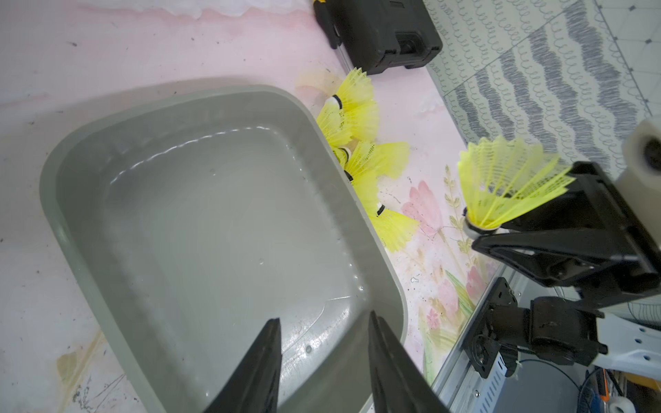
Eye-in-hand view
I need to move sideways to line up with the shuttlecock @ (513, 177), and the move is 13 cm to the right.
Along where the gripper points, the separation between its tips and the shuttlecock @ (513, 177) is 9 cm.
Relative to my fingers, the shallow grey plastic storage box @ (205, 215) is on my left.
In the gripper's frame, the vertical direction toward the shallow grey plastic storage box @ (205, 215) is down.
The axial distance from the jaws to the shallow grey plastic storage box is 17 cm.
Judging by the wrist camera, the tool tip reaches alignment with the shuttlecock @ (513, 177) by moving up.
